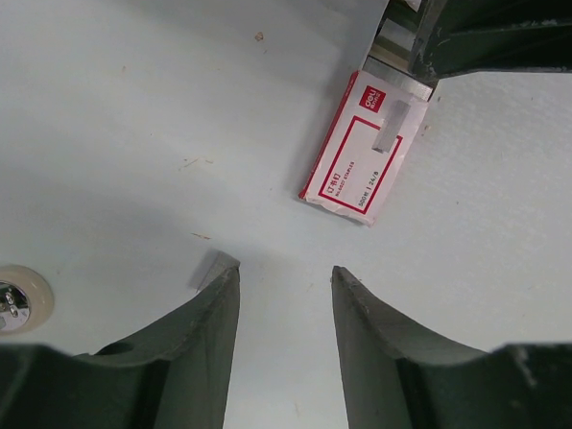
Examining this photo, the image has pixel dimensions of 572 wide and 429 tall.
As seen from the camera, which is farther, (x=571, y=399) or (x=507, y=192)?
(x=507, y=192)

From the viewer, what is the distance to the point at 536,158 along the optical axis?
19.7 centimetres

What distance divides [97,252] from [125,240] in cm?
1.7

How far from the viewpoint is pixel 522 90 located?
189 mm

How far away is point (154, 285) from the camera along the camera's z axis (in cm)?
20.5

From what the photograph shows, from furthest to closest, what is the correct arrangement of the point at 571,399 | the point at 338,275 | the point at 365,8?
the point at 365,8 > the point at 338,275 > the point at 571,399

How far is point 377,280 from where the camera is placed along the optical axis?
0.209 metres

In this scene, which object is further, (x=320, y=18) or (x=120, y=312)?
(x=120, y=312)

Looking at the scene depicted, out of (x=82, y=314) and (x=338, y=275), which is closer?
(x=338, y=275)

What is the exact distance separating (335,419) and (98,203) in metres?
0.188

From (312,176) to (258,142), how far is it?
32 mm

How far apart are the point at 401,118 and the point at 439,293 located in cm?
10.3

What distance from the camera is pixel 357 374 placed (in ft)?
0.297

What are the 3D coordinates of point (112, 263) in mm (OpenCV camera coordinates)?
(-93, 26, 201)

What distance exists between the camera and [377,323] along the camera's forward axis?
0.086m

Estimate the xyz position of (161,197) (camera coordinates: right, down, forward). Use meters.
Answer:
(-0.064, -0.009, 0.194)

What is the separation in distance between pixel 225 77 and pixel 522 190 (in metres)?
0.168

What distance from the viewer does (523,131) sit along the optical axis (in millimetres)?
194

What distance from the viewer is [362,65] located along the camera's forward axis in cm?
17.7

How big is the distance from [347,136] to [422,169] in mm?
47

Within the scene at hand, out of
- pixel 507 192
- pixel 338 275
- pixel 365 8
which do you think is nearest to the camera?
pixel 338 275

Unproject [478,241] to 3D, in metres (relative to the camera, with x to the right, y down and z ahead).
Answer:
(0.107, 0.015, 0.207)

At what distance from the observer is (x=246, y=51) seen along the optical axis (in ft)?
0.590
